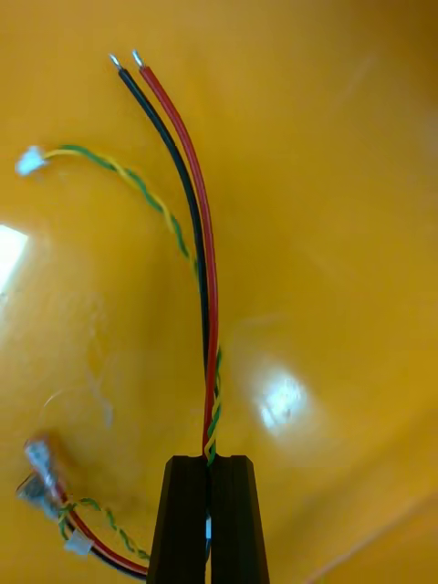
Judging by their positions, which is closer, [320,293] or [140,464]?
[320,293]

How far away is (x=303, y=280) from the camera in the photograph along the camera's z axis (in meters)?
0.104

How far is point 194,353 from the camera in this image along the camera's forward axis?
110mm

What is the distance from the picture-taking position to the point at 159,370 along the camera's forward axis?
11.2 cm

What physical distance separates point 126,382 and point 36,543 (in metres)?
0.091

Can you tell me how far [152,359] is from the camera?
11.0 cm

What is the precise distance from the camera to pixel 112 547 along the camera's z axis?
0.149 meters

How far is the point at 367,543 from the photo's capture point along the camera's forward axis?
0.506ft

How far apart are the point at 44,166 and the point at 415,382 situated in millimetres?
130

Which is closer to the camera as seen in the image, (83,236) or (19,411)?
(83,236)

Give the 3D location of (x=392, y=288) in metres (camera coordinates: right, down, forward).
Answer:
(0.054, -0.001, 0.107)

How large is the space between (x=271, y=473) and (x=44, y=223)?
114 millimetres

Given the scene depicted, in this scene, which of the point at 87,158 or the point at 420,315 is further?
the point at 420,315

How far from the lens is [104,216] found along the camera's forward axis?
93mm

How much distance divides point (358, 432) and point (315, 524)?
0.172ft

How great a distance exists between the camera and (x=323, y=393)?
4.61 inches

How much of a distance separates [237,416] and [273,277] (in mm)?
49

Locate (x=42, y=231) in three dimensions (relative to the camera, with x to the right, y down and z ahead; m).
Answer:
(-0.044, -0.016, 0.093)

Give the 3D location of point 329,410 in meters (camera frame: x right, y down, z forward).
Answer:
(0.040, 0.040, 0.120)

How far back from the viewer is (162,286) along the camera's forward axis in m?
0.101

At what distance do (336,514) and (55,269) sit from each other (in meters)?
0.143
